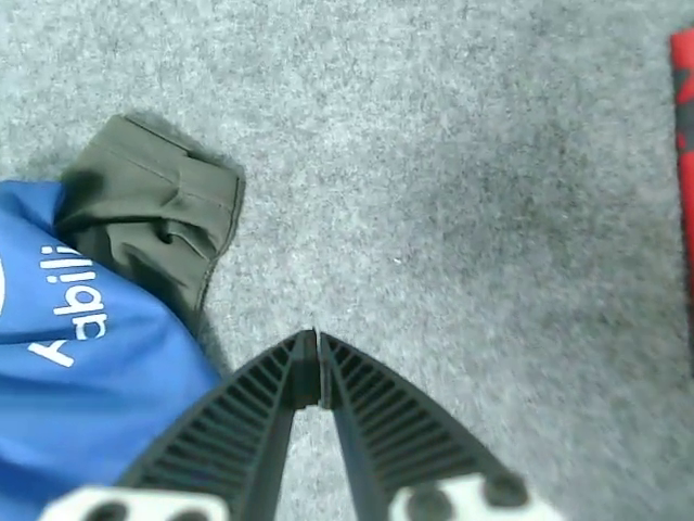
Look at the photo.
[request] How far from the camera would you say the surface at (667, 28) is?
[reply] 8.2in
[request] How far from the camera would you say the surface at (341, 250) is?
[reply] 8.8in
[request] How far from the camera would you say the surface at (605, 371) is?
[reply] 8.2in
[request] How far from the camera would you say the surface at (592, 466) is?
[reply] 8.1in
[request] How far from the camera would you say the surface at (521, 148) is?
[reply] 8.5in
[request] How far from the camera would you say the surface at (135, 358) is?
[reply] 8.2in
